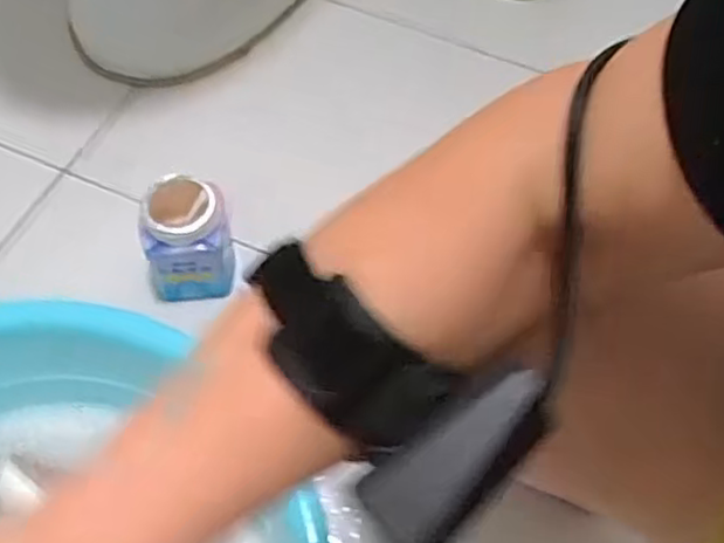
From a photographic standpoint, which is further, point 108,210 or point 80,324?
point 108,210

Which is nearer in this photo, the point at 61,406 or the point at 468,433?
the point at 468,433

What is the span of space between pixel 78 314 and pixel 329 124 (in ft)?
2.044

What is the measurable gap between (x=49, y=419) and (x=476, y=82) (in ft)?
2.395

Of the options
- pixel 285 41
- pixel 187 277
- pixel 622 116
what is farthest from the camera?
pixel 285 41

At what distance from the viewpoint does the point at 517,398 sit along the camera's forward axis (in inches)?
9.84

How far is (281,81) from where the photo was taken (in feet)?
3.615

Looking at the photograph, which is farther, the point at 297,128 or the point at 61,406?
the point at 297,128

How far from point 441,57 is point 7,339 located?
69.2 cm

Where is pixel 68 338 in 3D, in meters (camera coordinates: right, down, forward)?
(-0.229, 0.053, 0.634)

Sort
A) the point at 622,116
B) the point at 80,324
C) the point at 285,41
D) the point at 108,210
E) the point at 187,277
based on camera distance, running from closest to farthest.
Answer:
the point at 622,116 < the point at 80,324 < the point at 187,277 < the point at 108,210 < the point at 285,41

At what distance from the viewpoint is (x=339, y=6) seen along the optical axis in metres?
1.042

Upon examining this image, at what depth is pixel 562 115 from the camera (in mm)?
261

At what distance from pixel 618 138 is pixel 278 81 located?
913mm

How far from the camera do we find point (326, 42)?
3.523 ft

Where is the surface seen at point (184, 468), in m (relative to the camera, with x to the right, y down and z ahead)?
(-0.056, 0.062, 0.255)

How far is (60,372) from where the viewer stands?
0.651 meters

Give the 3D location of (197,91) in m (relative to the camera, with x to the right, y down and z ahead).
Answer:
(-0.218, -0.238, 1.068)

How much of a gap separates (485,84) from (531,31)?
9.6 cm

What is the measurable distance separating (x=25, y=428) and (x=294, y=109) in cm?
61.4

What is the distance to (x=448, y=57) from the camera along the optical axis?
108.5cm

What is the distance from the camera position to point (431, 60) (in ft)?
3.606

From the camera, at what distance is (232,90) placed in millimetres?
1088
